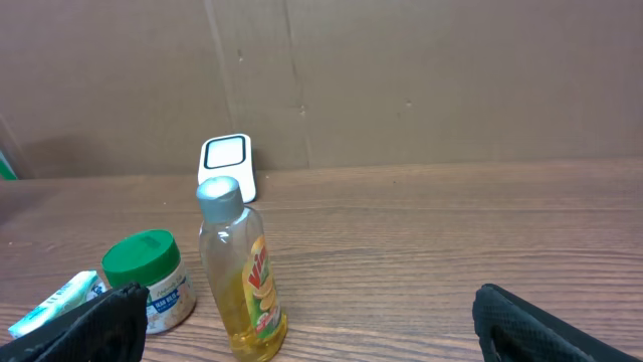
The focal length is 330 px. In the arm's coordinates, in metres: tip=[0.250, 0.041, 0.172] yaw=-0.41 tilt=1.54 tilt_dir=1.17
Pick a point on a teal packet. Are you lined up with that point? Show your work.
Teal packet: pixel (83, 288)
Where the gripper would land if it went straight down: below the image
Gap right in the image ≈ -0.236 m
Gap up in the image ≈ 0.152 m
Image right, in the arm's axes = (cos(yaw), sin(yaw)) = (cos(-0.41), sin(-0.41)) = (0.917, -0.399)
Image up, in the arm's axes = (-sin(yaw), cos(yaw)) = (0.399, 0.917)
Move = gap right · image right + gap up · image up = -0.236 · (0.917, -0.399) + 0.152 · (0.399, 0.917) = (-0.156, 0.234) m
New position = tip + move = (0.250, 0.041) + (-0.156, 0.234) = (0.094, 0.275) m
Length of the move = √((-0.156)² + 0.234²) = 0.281 m
Lined up (within 0.02 m)? 0.281 ≥ 0.02, so no
